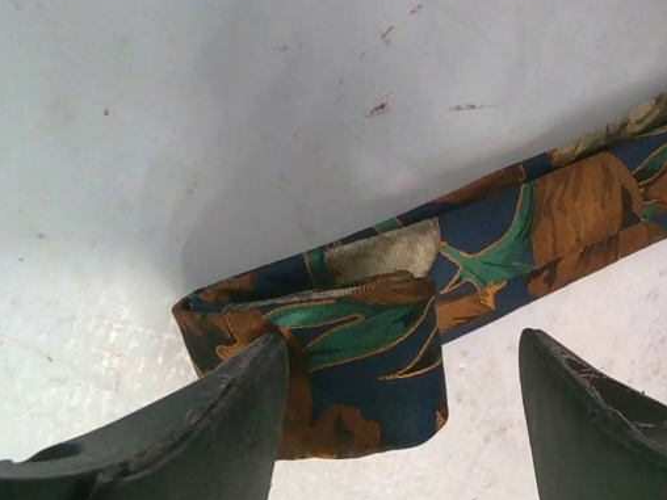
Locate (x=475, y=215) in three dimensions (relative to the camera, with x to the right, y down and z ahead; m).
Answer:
(0.047, -0.011, 0.182)

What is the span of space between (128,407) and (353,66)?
0.125m

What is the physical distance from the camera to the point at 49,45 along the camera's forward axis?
0.149m

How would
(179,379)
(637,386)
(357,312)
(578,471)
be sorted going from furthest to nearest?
1. (637,386)
2. (179,379)
3. (357,312)
4. (578,471)

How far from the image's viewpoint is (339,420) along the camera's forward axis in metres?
0.147

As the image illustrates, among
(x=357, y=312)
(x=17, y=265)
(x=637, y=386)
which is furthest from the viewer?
(x=637, y=386)

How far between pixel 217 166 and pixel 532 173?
4.09 inches

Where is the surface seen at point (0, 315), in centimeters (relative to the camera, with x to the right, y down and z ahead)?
(-8.9, 1.8, 16.5)

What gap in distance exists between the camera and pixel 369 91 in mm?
172

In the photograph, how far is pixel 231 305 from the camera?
15.7cm

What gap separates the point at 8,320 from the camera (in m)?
0.166

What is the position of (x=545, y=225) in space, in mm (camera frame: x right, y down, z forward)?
(74, -9, 190)

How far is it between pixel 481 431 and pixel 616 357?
2.83 inches

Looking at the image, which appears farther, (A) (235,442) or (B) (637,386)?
(B) (637,386)

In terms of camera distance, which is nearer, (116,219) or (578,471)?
(578,471)

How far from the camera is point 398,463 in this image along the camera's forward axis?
222 mm

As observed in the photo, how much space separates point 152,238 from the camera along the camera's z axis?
169 millimetres

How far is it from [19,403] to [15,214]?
56 millimetres

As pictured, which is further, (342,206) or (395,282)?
(342,206)

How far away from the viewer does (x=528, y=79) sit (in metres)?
0.185

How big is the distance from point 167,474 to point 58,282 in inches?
4.18

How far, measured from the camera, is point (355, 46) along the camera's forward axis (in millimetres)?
167

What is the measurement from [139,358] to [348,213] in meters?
0.078
